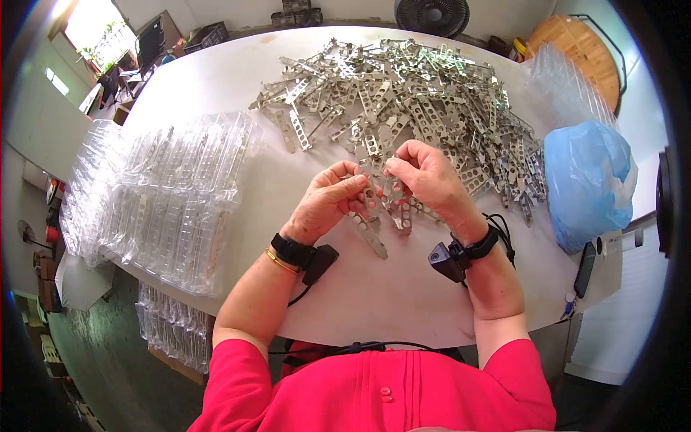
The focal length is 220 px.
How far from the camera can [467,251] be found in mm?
249

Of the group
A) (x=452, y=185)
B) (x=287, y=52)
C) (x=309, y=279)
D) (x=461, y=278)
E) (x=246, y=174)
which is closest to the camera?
(x=452, y=185)

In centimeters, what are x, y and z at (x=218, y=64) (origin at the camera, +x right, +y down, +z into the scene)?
(-43.5, -50.4, 60.7)

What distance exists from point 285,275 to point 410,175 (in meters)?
0.23

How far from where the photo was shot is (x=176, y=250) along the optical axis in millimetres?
323

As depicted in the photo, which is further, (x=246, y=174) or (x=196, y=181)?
(x=246, y=174)

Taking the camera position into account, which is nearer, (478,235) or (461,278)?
(478,235)

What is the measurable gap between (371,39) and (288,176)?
49.3cm

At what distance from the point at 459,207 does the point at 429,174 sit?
2.15 inches

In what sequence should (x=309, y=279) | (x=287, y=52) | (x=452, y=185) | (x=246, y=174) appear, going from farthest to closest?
(x=287, y=52) → (x=246, y=174) → (x=309, y=279) → (x=452, y=185)

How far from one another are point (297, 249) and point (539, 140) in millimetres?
652

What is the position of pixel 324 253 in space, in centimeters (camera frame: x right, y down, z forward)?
(-1.9, 7.9, 33.3)

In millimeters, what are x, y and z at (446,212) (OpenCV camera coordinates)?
(133, 12, 244)

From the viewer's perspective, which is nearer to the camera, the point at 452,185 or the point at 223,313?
the point at 452,185

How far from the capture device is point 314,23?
5.125ft

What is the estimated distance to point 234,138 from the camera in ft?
1.25

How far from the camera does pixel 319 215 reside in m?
0.32

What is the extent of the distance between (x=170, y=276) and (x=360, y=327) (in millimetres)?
359

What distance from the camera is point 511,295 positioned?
0.744 feet

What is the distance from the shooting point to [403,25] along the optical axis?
665mm

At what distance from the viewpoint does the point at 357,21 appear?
5.089 feet

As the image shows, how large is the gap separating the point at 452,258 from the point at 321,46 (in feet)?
2.06

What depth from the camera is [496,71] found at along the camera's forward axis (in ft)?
1.52
